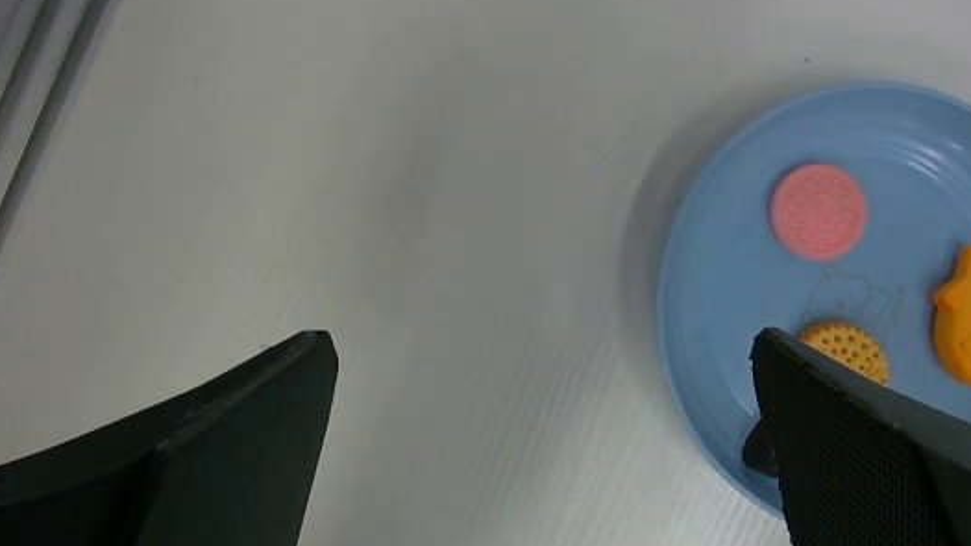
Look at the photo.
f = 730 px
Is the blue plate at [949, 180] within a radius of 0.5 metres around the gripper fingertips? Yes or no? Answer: yes
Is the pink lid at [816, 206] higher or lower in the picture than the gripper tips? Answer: higher
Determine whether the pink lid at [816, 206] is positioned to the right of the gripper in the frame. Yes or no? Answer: yes
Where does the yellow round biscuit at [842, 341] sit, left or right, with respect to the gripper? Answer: right
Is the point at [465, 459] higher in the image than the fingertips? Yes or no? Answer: no
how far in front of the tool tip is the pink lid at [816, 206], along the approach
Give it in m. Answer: 0.150
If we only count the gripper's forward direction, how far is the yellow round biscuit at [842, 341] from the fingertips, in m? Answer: 0.099
